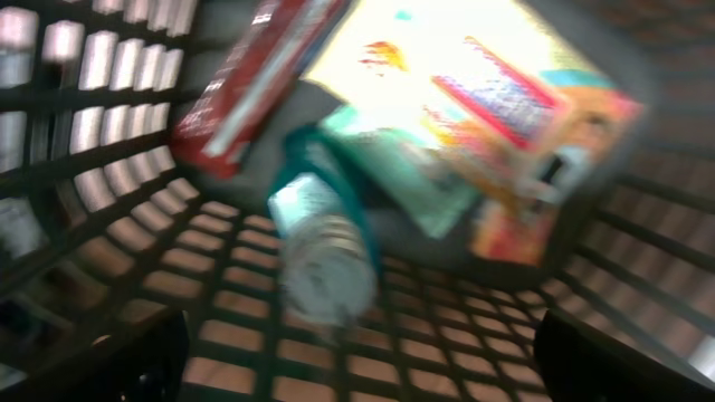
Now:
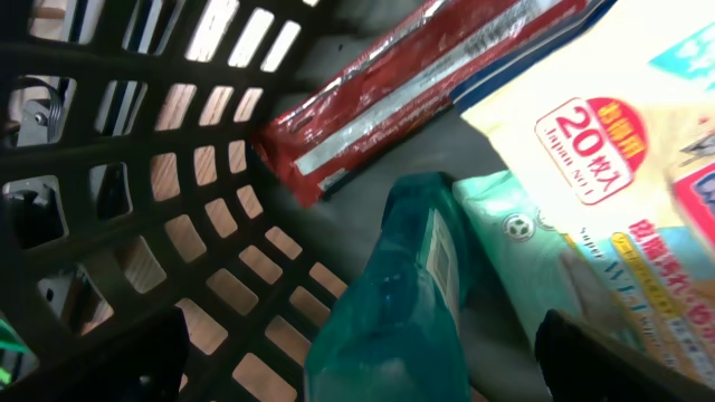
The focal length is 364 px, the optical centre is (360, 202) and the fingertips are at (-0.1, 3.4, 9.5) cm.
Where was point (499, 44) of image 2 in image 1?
[311, 28]
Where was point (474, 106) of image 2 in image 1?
[313, 69]
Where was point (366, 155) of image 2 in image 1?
[257, 126]
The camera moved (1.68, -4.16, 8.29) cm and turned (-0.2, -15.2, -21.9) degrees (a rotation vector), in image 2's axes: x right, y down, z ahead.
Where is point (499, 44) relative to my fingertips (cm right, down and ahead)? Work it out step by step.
In image 1: (311, 28)
Lens distortion: small, but the parallax is too slight for a reliable depth
Depth ≈ 15.4 cm
Right of the camera = (x - centre x) × depth / focal length = (499 - 360) × 15.4 / 364 = 5.9 cm
Down from the camera = (y - centre y) × depth / focal length = (44 - 202) × 15.4 / 364 = -6.7 cm
From the fingertips = (right, down, depth) - fingertips = (5.9, -6.7, 15.4) - (-0.1, 3.4, 9.5) = (6.0, -10.1, 5.9) cm
Between the fingers? no
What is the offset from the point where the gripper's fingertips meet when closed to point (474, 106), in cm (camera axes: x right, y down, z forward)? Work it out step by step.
In image 1: (313, 69)
Lens distortion: small
With the camera's turn undone = (313, 69) rotated by (0.2, 15.2, 21.9) degrees = (462, 75)
Disparity in y = 75 - 106 = -31 px
Pixels from centre = 75 - 202 = -127 px
Depth = (focal length × move down - pixels from centre × move ahead) / disparity = (364 × (-4.16) - (-127) × 8.29) / (-31) = (-1514.24 - (-1052.83)) / (-31) = -461.41 / (-31) = 14.9 cm
Right of the camera = (x - centre x) × depth / focal length = (474 - 360) × 14.9 / 364 = 4.7 cm
Down from the camera = (y - centre y) × depth / focal length = (106 - 202) × 14.9 / 364 = -3.9 cm
From the fingertips = (right, down, depth) - fingertips = (4.7, -3.9, 14.9) - (-0.1, 3.4, 9.5) = (4.8, -7.3, 5.4) cm
Between the fingers? no
